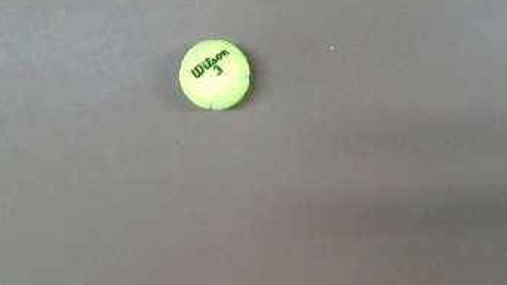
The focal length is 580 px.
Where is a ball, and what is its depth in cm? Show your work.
Location: (214, 71)
Endpoints: (180, 74), (249, 74)
Apparent size = 249 − 180 = 69 px
Actual size ≈ 6.6 cm
Distance from the camera = focal length × actual size ÷ apparent size = 580 × 6.6 ÷ 69 = 55.5 cm
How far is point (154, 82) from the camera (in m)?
0.598
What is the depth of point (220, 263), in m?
0.615
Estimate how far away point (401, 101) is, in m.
0.598
